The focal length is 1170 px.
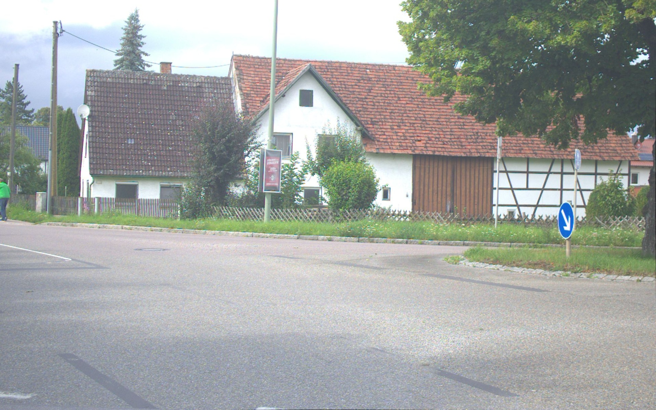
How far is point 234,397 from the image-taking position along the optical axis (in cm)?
818

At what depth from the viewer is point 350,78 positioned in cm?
6053

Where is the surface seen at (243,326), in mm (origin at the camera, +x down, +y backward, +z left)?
(1261, -11802, 831)

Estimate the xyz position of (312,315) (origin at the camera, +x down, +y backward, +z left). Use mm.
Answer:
(1256, -12882, 151)

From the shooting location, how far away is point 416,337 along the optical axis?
11209mm

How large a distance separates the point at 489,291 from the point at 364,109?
41.8m

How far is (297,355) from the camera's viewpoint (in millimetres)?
10081

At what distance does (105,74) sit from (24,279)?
4231 centimetres

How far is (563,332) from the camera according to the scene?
11.7 m

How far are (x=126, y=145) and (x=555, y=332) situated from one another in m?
45.5

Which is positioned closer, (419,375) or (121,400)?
(121,400)

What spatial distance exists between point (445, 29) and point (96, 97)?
4136 centimetres

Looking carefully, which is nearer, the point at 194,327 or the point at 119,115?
the point at 194,327

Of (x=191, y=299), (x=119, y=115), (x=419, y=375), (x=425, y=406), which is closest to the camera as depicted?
(x=425, y=406)

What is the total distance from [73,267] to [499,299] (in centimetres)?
796

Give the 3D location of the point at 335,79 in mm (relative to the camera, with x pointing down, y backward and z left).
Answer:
(-5813, -56500, -440)

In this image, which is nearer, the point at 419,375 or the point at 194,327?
the point at 419,375

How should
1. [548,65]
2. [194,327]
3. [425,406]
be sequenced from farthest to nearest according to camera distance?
[548,65] → [194,327] → [425,406]

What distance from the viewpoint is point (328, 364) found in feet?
31.6

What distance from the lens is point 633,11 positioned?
20.0 m

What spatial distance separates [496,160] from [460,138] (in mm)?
2240

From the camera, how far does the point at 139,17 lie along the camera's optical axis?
250 ft

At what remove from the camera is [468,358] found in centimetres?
992
